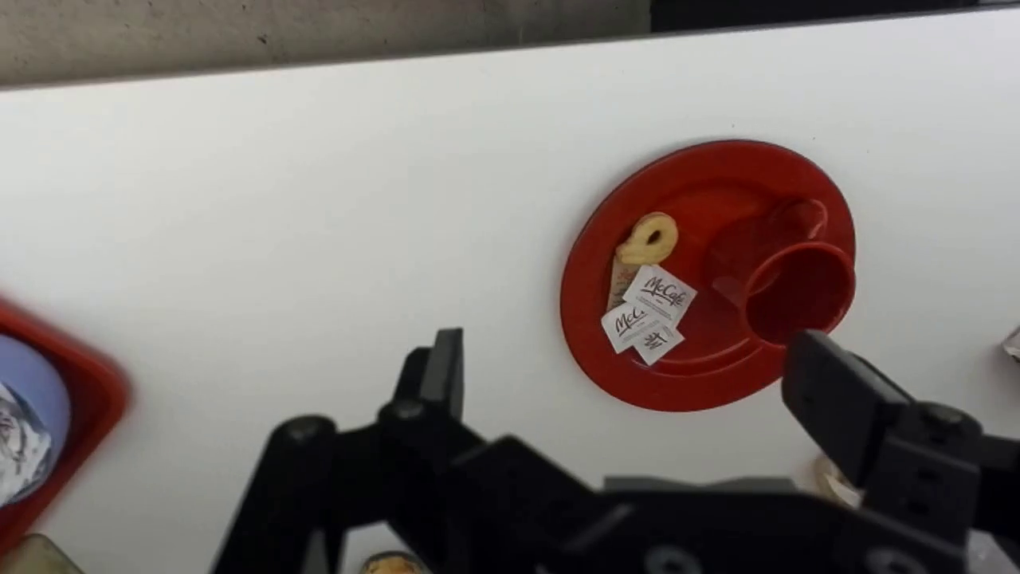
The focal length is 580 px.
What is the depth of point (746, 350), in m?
0.559
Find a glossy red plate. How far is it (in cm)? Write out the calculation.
Pixel: (586, 295)
Edges: (620, 399), (778, 146)
Size in the image = √((778 - 620)² + (399 - 146)²) = 298 px
Actual size ≈ 26.0 cm
Distance = focal length × actual size / size in the image = 580 × 26.0 / 298 = 50.6 cm
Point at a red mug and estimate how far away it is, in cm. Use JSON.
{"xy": [799, 291], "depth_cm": 50.0}
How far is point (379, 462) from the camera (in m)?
0.112
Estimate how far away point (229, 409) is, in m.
0.531
